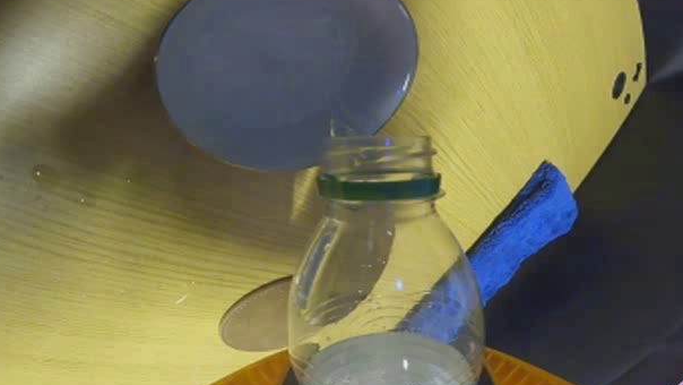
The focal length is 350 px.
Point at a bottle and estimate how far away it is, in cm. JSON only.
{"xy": [388, 326], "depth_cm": 9.4}
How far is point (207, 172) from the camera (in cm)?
15.5
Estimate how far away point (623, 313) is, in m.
0.35
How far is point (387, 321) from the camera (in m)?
0.09
